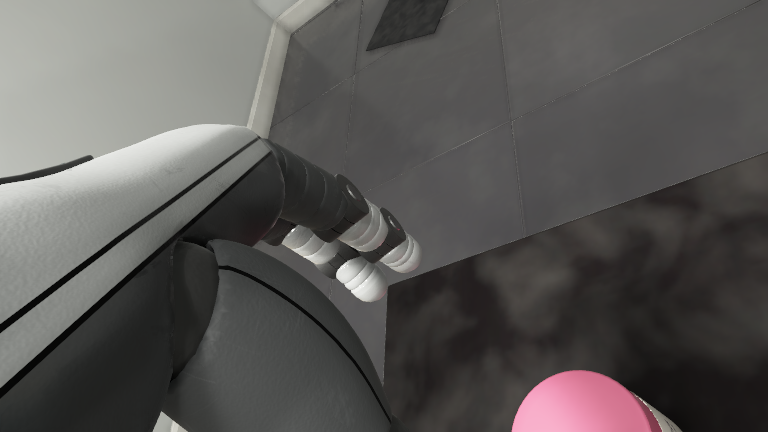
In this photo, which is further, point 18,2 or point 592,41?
point 18,2

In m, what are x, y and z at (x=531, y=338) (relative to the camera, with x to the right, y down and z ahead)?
(0.087, 0.072, 0.332)

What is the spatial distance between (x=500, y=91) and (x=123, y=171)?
152.0 centimetres

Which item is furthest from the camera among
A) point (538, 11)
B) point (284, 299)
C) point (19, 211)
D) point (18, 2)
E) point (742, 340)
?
point (18, 2)

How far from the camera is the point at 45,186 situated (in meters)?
0.075

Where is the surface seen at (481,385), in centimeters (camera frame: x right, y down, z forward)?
(5.8, 10.2, 33.9)

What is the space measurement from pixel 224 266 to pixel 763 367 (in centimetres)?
26.1

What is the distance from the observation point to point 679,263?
0.973 feet

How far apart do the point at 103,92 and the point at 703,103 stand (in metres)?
1.701

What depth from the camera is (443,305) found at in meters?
0.388

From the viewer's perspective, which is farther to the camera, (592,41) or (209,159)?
(592,41)

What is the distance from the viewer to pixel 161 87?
2019 millimetres

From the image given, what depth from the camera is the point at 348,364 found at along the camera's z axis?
9.2 centimetres

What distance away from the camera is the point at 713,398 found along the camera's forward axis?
0.845ft

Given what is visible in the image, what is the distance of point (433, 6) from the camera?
196.5 centimetres

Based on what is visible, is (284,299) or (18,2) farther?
(18,2)

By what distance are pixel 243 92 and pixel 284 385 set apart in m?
2.398

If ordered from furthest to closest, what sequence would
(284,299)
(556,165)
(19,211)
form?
(556,165)
(284,299)
(19,211)

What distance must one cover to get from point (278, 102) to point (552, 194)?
5.008ft

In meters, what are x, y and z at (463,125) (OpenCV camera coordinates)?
(0.220, -0.250, 1.562)

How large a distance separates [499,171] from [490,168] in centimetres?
3.2

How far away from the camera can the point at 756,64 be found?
42.50 inches

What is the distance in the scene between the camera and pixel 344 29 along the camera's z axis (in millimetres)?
2365
